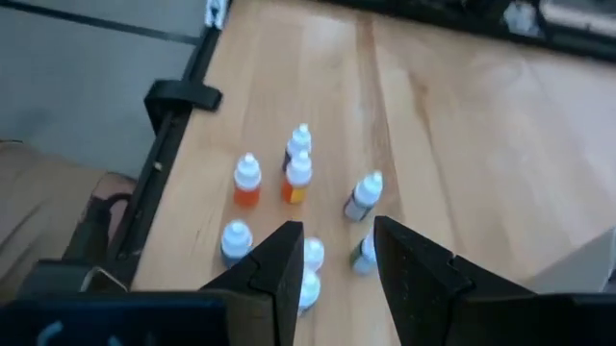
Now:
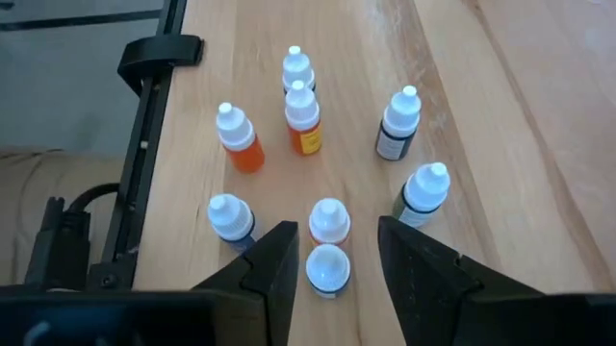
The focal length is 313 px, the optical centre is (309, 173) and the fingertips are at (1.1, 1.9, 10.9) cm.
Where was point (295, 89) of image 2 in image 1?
[301, 157]
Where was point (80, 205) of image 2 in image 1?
[107, 206]
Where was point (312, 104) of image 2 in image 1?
[308, 169]
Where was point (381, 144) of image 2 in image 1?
[349, 208]
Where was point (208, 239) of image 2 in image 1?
[203, 256]
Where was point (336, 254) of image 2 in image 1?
[313, 279]
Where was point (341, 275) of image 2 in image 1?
[313, 295]
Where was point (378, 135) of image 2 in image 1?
[348, 201]
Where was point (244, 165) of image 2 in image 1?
[245, 203]
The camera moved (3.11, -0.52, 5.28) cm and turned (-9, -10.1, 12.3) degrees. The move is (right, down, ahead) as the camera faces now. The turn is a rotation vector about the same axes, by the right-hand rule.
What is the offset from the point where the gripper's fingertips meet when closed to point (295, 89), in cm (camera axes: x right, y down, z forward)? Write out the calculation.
In image 1: (301, 157)
Lens distortion: small
Without the rotation = (301, 157) rotated by (9, 10.1, -12.3) degrees = (348, 103)
Shift in x = 348 - 295 = 53 px
Pixels from centre = 348 - 309 = 39 px
Depth = (focal length × move right - pixels from centre × move ahead) / shift = (313 × 3.11 - 39 × 5.28) / 53 = (973.43 - 205.92) / 53 = 767.51 / 53 = 14.5 cm
Right of the camera = (x - centre x) × depth / focal length = (295 - 309) × 14.5 / 313 = -0.6 cm
Down from the camera = (y - centre y) × depth / focal length = (89 - 173) × 14.5 / 313 = -3.9 cm
Offset = (right, down, depth) - fingertips = (-0.6, -3.9, 14.5) - (1.1, 1.9, 10.9) = (-1.7, -5.8, 3.6) cm
Between the fingers? no
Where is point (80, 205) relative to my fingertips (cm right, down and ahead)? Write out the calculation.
In image 1: (107, 206)
Lens distortion: small
Without the rotation = (107, 206) rotated by (9, 10.1, -12.3) degrees = (185, 189)
Shift in x = 185 - 80 = 105 px
Pixels from centre = 185 - 309 = -124 px
Depth = (focal length × move right - pixels from centre × move ahead) / shift = (313 × 3.11 - (-124) × 5.28) / 105 = (973.43 - (-654.72)) / 105 = 1628.15 / 105 = 15.5 cm
Right of the camera ≈ -11.5 cm
Down from the camera ≈ 1.6 cm
Offset = (right, down, depth) - fingertips = (-11.5, 1.6, 15.5) - (1.1, 1.9, 10.9) = (-12.6, -0.3, 4.6) cm
Between the fingers? no
